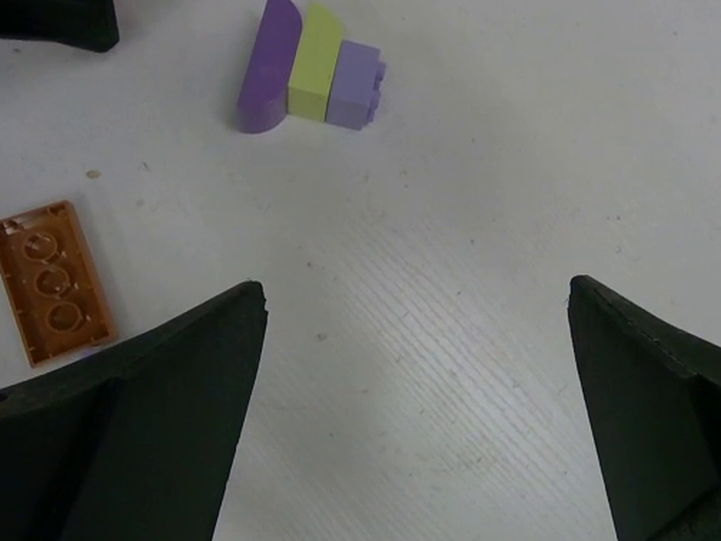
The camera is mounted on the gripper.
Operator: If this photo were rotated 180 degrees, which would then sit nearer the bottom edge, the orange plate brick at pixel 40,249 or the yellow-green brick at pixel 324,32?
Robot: The yellow-green brick
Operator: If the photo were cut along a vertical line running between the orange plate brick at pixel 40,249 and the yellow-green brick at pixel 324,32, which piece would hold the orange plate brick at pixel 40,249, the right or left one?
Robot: Left
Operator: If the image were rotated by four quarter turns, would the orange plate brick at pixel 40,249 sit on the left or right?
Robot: Left
